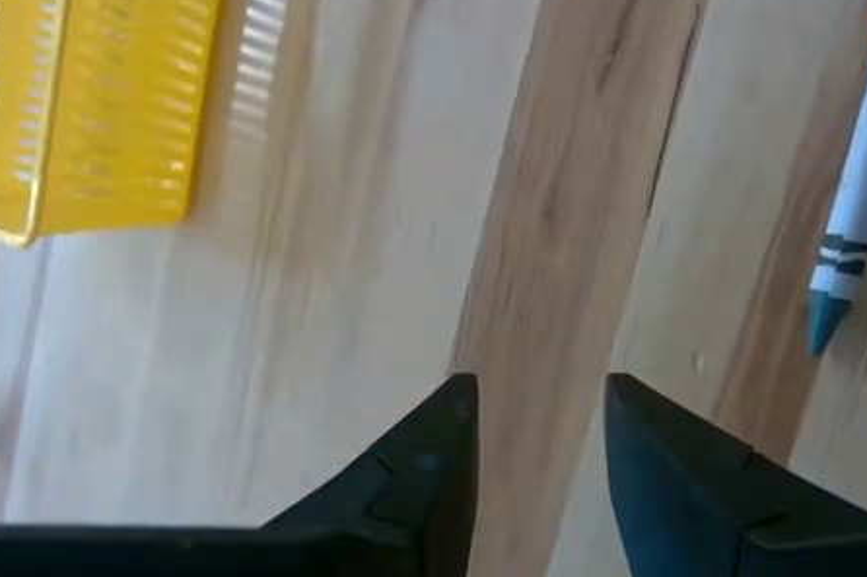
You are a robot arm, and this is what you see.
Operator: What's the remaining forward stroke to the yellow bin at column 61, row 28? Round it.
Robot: It's 10 centimetres.
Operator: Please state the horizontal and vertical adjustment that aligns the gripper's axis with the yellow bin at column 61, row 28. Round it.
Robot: Move 13 centimetres left and 7 centimetres up.
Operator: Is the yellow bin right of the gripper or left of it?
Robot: That's left.
